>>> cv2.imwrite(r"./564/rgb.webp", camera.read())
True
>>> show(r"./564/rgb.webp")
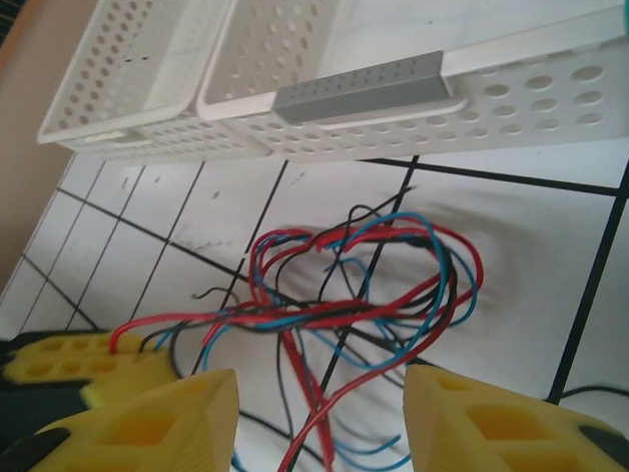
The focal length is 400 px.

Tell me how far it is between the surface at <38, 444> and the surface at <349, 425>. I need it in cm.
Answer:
16.3
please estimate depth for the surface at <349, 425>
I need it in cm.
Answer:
19.8
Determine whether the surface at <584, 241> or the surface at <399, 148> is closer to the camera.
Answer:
surface at <584, 241>
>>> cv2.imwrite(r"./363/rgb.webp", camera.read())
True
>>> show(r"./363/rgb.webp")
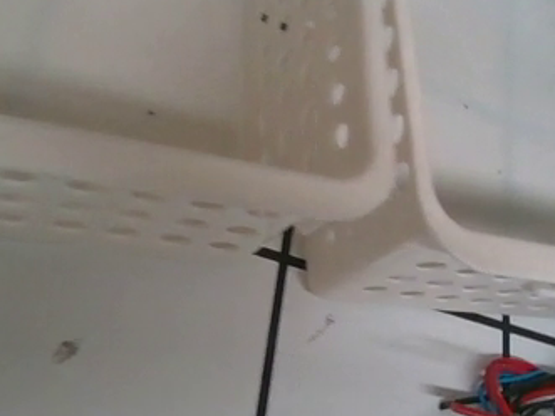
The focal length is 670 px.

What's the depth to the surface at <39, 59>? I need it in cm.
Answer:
22.3
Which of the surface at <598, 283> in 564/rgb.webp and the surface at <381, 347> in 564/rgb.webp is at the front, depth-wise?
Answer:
surface at <598, 283> in 564/rgb.webp
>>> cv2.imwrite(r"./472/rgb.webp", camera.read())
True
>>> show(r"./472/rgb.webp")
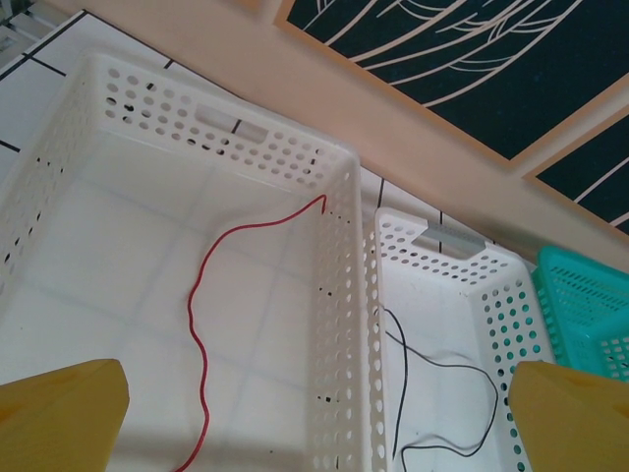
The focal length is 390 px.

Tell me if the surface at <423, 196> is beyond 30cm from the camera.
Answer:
Yes.
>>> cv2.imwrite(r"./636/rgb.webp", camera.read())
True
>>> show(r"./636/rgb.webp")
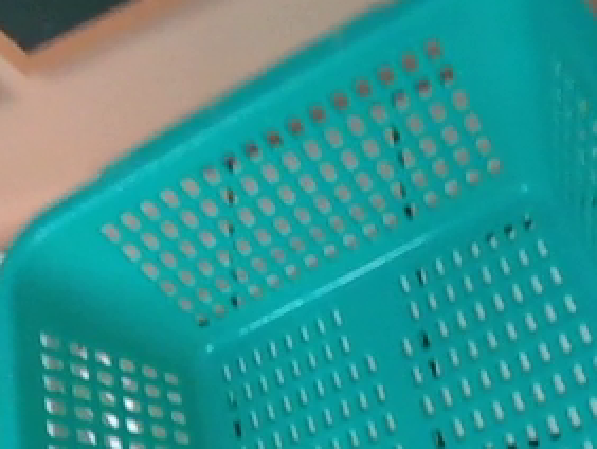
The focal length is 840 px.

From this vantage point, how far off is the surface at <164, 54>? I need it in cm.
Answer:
43.1
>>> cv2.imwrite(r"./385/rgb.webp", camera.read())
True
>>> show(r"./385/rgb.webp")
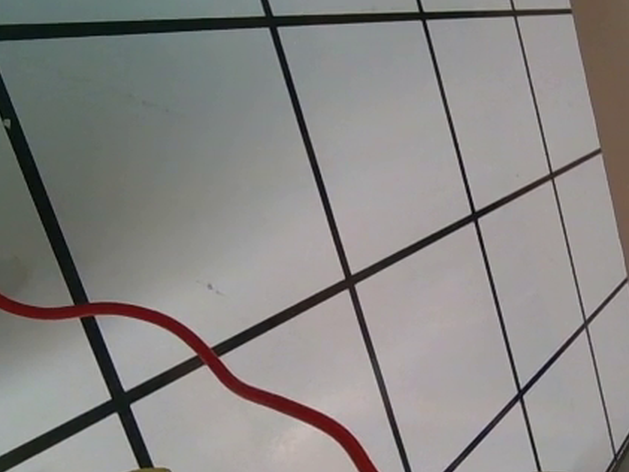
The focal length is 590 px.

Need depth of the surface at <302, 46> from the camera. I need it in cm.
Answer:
23.0
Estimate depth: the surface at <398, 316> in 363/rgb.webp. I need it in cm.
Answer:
24.3
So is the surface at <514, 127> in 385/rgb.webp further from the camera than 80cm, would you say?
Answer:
No.
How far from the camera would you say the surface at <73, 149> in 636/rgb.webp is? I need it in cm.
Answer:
48.3
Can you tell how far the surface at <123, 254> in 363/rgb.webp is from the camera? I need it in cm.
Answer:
21.0
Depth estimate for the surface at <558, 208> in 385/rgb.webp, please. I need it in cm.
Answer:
36.6
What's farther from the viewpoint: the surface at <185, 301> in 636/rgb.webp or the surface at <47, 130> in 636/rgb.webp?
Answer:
surface at <47, 130> in 636/rgb.webp
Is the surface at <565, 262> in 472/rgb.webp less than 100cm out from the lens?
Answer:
Yes.
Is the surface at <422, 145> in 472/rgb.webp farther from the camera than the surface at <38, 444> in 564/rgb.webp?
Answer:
Yes.
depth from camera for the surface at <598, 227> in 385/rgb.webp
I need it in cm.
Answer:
41.0
